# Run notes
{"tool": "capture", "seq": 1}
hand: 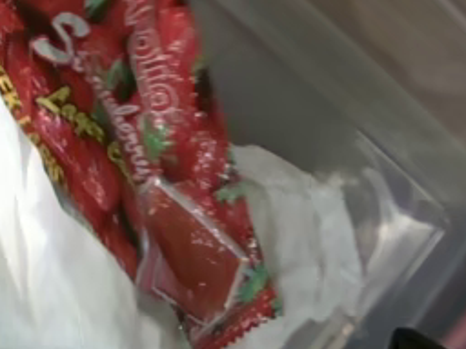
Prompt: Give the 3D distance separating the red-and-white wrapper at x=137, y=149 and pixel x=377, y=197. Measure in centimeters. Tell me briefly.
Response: Straight line: 9.9 cm.

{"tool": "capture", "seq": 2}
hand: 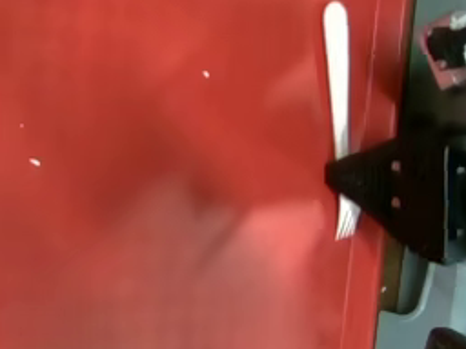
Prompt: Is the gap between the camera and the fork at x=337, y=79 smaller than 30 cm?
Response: No

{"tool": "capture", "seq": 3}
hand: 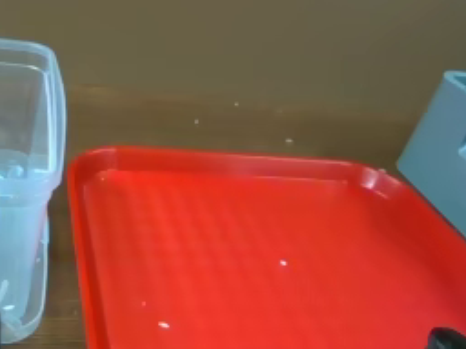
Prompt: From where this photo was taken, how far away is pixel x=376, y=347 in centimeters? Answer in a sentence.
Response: The camera is 37.5 cm from pixel x=376, y=347.

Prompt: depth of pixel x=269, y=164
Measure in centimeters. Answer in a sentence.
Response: That's 52.4 cm.

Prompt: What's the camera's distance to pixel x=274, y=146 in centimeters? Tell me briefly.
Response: Around 58.5 cm.

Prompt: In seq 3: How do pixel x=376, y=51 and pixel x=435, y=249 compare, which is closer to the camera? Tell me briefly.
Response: Should be pixel x=435, y=249.

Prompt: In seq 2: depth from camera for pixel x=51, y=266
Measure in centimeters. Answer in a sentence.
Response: Pixel x=51, y=266 sits about 29.5 cm away.

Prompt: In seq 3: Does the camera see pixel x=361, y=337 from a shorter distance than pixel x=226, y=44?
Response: Yes

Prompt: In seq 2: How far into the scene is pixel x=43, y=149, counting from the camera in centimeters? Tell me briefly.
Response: Around 28.4 cm.

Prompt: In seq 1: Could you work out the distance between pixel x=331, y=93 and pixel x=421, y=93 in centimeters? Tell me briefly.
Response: Around 3.3 cm.

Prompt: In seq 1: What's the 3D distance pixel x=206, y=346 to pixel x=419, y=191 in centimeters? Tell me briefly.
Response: roughly 9.0 cm

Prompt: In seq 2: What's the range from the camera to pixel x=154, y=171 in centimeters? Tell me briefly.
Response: Looks like 32.6 cm.

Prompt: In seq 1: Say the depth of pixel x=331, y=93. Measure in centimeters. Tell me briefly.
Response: 19.7 cm or so.

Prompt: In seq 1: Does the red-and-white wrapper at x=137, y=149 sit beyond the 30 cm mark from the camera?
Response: No

